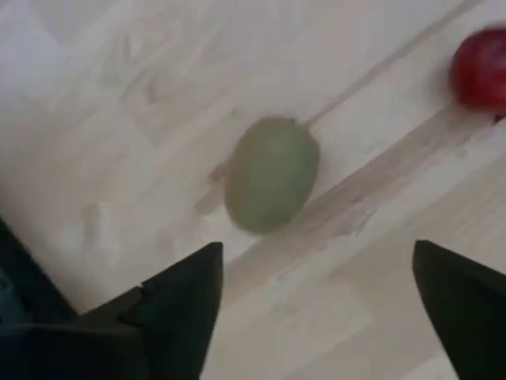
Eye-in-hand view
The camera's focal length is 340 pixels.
To have a horizontal scan of the image reach the olive-brown oval fruit at 272,172 before the dark red ball at 499,63, should it begin at the right or left edge?
=> left
If the picture were mirrored vertically, on which side of the dark red ball at 499,63 would the olive-brown oval fruit at 272,172 show up, left or right?
=> left
Reading the picture as a north-up map, is the dark red ball at 499,63 further south than the olive-brown oval fruit at 272,172?
=> no
